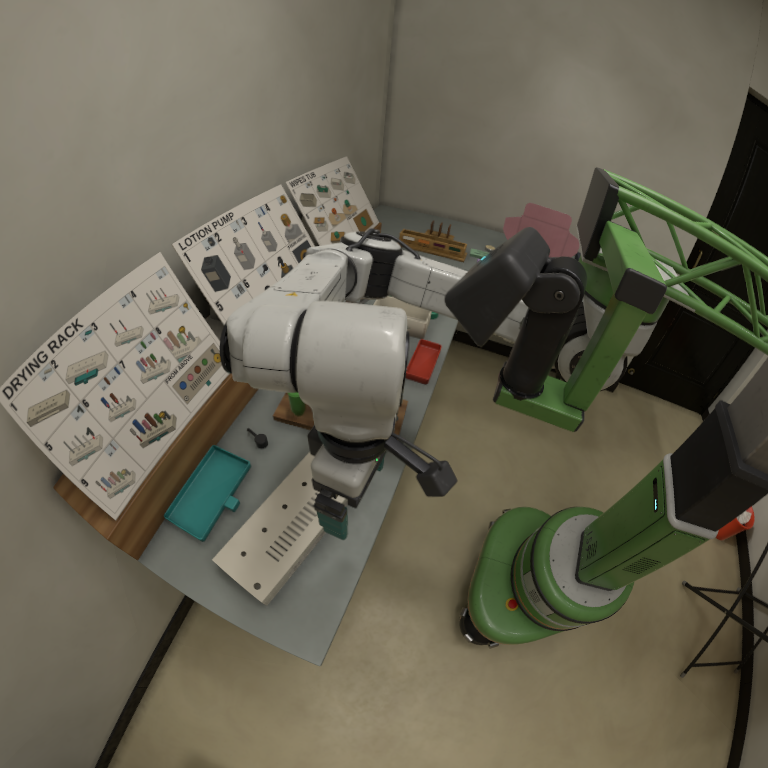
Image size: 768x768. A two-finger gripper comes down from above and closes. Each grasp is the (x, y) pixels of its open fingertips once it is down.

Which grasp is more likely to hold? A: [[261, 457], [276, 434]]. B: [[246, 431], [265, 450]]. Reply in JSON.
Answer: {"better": "B", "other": "slips"}

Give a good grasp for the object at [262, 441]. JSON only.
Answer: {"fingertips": [[255, 455], [269, 431]]}

